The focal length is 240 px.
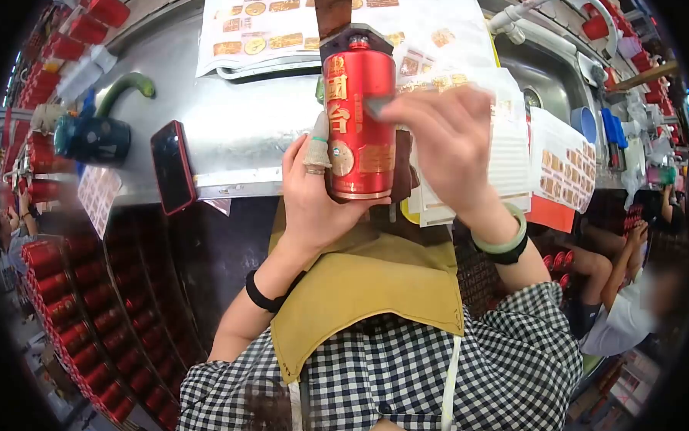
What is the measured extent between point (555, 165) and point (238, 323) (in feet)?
2.223

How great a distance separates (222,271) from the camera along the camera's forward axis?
41.37 inches

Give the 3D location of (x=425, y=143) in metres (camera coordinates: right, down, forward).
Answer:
(0.065, -0.057, 0.175)

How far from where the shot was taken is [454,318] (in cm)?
17.9

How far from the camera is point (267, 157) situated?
1.157ft

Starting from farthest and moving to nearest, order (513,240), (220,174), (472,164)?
(220,174), (513,240), (472,164)

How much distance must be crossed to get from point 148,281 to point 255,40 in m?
1.093

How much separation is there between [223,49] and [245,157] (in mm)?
221

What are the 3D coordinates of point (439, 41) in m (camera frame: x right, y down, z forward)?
(0.177, -0.320, 0.322)

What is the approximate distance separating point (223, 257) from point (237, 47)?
950mm

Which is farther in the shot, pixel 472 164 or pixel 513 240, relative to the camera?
pixel 513 240

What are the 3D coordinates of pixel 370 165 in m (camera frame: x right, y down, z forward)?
(0.029, -0.057, 0.262)

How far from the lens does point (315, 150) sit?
240 mm

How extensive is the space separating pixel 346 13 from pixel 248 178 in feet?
0.919

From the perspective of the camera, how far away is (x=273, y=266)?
29.3 centimetres

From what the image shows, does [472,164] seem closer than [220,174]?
Yes

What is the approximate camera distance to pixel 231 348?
27.1 cm

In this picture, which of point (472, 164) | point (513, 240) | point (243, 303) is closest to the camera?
point (472, 164)

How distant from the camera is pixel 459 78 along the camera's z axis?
1.095ft

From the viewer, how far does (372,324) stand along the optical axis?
0.216 meters

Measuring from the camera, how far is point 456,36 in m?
0.321

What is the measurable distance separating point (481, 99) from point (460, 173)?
69 mm

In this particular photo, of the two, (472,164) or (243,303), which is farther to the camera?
(243,303)
